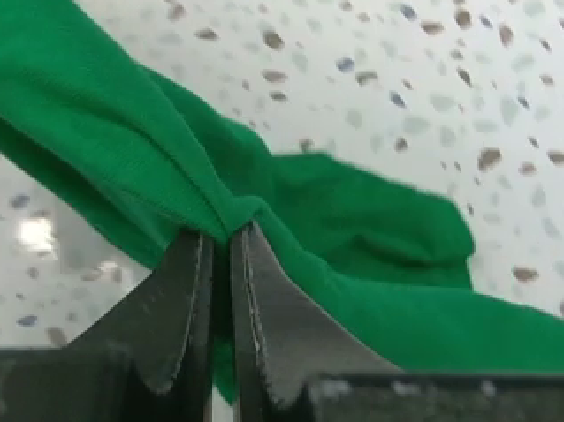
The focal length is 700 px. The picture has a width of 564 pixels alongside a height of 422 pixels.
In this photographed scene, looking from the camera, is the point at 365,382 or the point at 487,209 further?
the point at 487,209

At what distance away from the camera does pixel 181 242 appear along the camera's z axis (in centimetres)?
12.1

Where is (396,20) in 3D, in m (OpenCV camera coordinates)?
(0.106, -0.178, 0.642)

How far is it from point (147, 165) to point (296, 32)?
53.0 centimetres

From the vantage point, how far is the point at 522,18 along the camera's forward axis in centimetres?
64.2

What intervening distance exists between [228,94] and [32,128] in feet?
1.61

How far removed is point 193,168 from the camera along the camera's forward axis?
0.13m

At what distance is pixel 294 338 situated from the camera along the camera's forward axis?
0.08 metres

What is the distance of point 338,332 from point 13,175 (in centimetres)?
56.9

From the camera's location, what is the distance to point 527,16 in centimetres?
64.3

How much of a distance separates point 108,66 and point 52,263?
474 millimetres

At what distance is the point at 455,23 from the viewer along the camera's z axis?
64.1 cm

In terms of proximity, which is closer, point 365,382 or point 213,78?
point 365,382

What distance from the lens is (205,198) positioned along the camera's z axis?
13.3 centimetres

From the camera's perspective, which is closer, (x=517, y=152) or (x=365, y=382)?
(x=365, y=382)

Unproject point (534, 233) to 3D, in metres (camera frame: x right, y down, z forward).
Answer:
(0.204, 0.018, 0.585)

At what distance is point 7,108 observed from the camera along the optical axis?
5.51 inches

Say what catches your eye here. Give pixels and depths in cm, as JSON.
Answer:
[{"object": "green shirt", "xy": [2, 46], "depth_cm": 13.8}]
